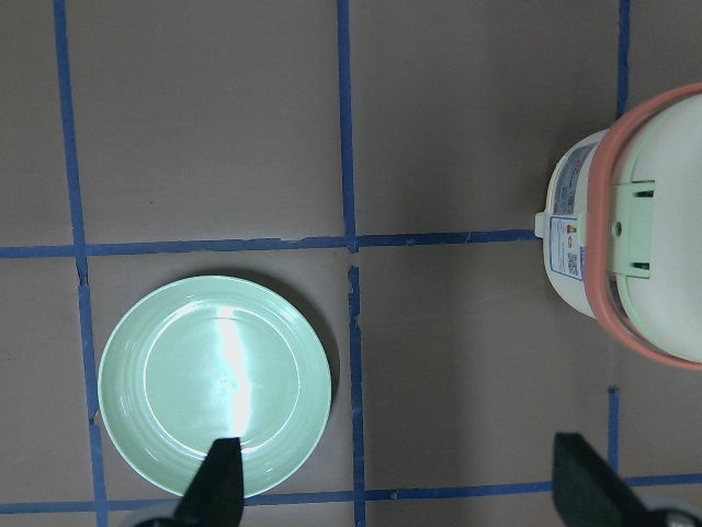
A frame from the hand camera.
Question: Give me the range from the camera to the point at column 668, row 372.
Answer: I'd estimate 480mm.

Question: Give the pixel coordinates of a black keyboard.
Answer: I can't see the black keyboard here.

